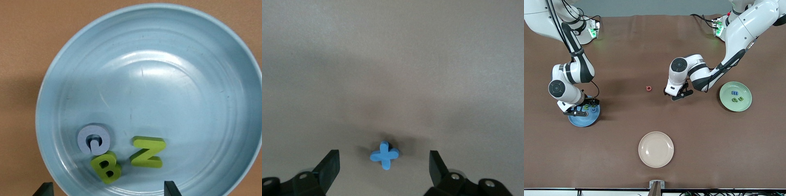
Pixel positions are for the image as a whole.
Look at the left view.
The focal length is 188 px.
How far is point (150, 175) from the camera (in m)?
0.193
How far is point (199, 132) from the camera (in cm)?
18.3
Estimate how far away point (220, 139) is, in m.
0.183
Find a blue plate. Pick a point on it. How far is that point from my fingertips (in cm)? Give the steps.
Where the fingertips would meet: pixel (108, 185), depth ≈ 16.4 cm
Blue plate: pixel (207, 73), depth ≈ 16.7 cm
Ahead = object depth - fingertip depth = 16.7 - 16.4 = 0.3 cm
Right of the fingertips ≈ 8.8 cm
Down from the fingertips ≈ -9.9 cm
Distance = sqrt(ahead^2 + right^2 + down^2) = sqrt(0.3^2 + 8.8^2 + (-9.9)^2) = 13.2 cm
